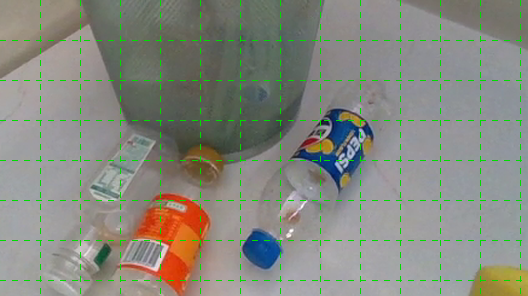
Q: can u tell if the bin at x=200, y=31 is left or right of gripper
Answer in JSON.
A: {"value": "left"}
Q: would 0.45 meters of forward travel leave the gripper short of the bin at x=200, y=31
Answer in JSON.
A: {"value": false}
